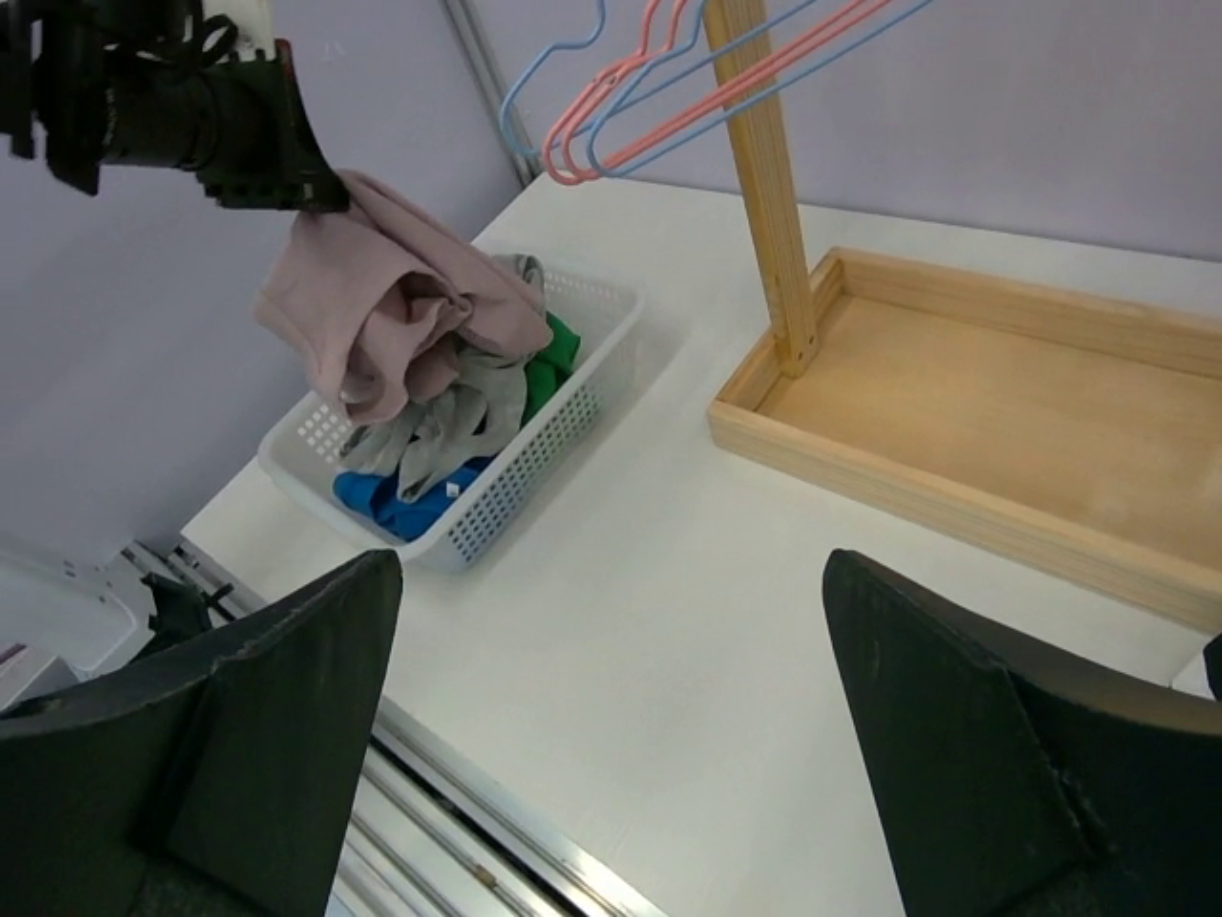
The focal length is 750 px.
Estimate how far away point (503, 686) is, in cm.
61.0
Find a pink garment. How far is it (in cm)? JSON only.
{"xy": [371, 285], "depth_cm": 54.3}
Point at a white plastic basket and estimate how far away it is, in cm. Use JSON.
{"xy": [298, 453], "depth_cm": 74.2}
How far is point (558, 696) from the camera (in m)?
0.59
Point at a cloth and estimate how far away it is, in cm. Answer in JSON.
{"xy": [548, 367], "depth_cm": 72.2}
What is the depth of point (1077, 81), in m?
0.62
